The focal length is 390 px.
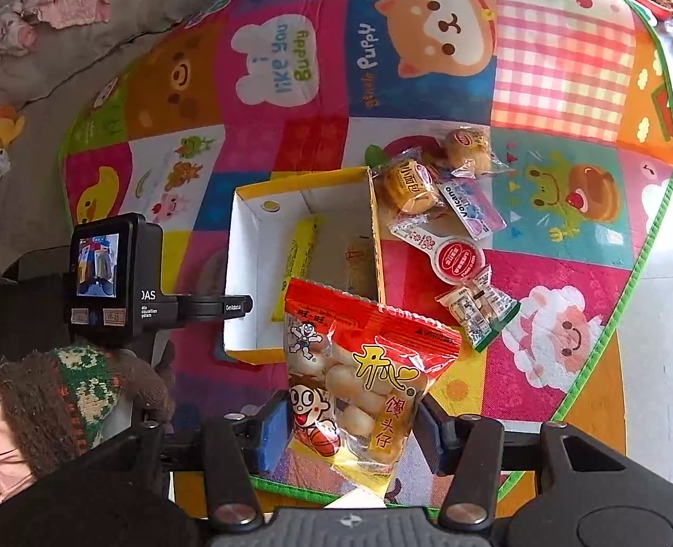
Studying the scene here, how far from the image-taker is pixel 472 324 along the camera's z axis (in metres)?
0.39

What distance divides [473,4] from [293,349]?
19.32 inches

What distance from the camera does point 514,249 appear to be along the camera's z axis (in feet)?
1.40

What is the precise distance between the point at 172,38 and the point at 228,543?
2.398ft

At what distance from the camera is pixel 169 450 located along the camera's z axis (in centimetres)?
8.1

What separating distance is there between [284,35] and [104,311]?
1.410 feet

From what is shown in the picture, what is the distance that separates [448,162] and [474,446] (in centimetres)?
42.8

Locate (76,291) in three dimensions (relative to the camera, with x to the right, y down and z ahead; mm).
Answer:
(-197, 9, 251)

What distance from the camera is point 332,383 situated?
119mm

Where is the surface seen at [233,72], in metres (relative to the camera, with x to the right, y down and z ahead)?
(-0.151, -0.296, 0.507)

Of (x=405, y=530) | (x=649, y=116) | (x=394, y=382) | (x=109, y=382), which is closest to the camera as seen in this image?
(x=405, y=530)

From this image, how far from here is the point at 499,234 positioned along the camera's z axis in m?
0.44

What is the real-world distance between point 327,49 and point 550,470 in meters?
0.53

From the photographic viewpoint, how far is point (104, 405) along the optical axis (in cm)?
21.6

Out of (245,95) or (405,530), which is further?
(245,95)

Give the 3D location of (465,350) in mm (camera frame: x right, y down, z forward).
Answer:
(137, 81, 396)

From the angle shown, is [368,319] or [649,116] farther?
[649,116]

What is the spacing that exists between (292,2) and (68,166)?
0.55m

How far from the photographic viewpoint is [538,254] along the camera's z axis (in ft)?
1.37

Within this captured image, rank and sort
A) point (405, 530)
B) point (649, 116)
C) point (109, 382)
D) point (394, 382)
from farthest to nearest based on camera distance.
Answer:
1. point (649, 116)
2. point (109, 382)
3. point (394, 382)
4. point (405, 530)

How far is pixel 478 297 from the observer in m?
0.39

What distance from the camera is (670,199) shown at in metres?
0.41

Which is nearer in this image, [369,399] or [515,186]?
[369,399]
